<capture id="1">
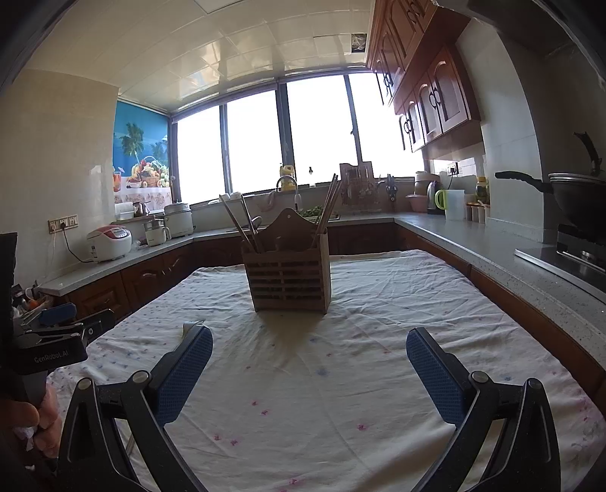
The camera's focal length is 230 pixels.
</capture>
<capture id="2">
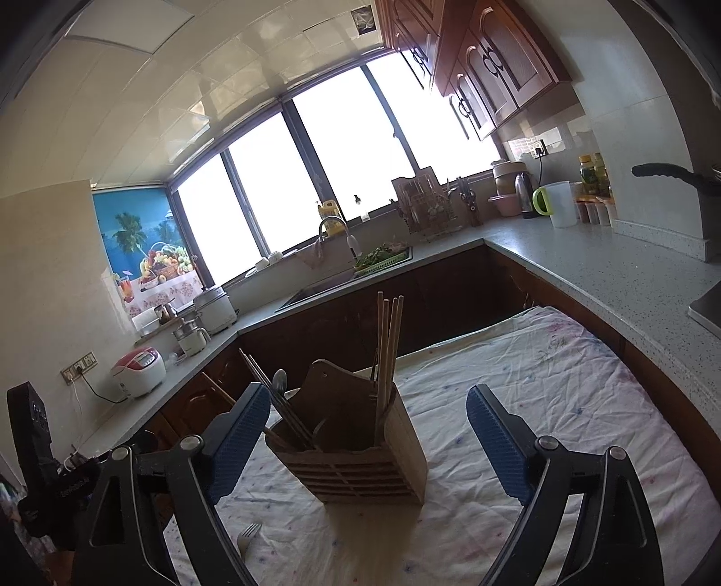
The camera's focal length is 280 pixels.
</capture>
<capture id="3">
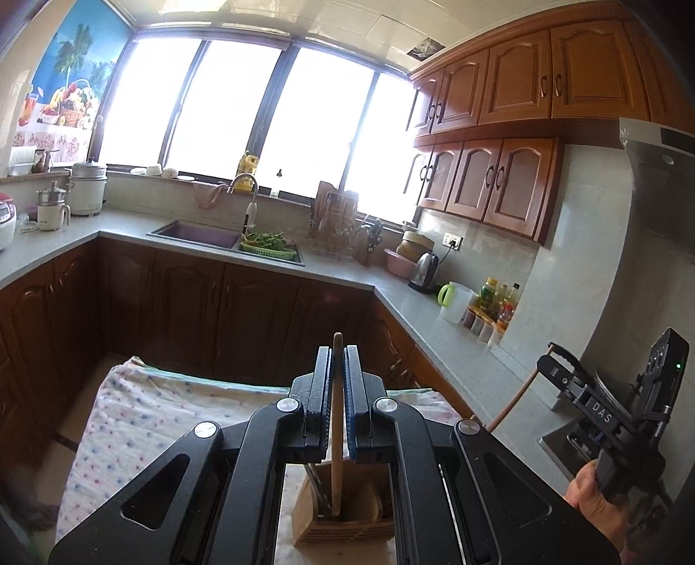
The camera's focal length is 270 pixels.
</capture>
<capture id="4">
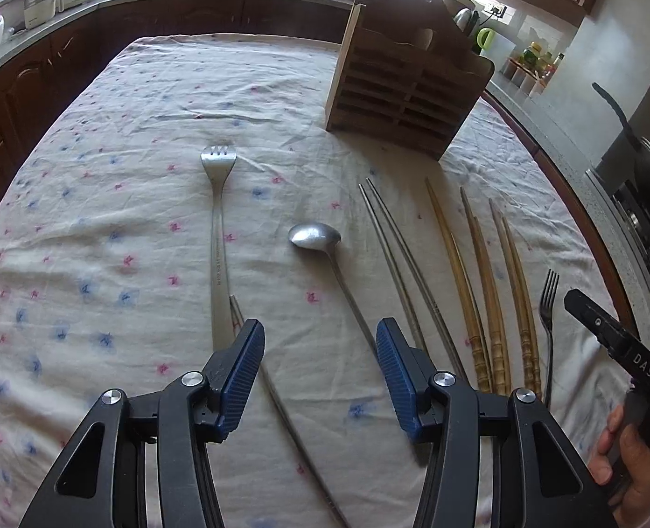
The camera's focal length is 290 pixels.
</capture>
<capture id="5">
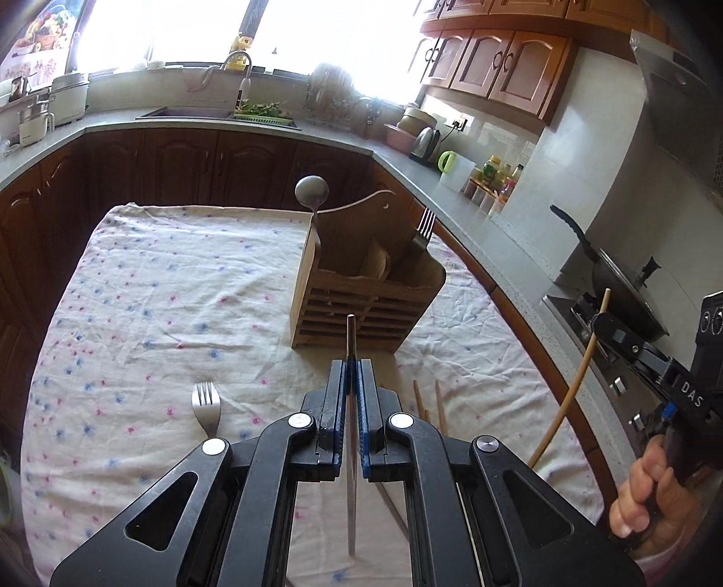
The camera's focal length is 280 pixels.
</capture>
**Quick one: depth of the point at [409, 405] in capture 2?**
About 17.3 inches

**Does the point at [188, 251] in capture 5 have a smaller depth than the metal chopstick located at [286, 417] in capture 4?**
No

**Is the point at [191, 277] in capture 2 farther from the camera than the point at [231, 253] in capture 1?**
Yes

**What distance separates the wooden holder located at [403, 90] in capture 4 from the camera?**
About 9.2 inches

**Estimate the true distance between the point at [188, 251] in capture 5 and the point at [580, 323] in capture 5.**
About 34.5 inches

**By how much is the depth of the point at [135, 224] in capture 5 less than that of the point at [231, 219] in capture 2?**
65.8 inches

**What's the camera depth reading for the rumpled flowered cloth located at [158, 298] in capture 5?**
About 11.6 inches

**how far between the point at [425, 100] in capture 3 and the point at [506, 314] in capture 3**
About 53.5 inches

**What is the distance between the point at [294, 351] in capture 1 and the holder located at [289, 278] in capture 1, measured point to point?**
About 5.4 inches

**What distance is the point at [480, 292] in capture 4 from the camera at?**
About 8.4 inches

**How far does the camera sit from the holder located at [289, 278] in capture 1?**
About 15.8 inches

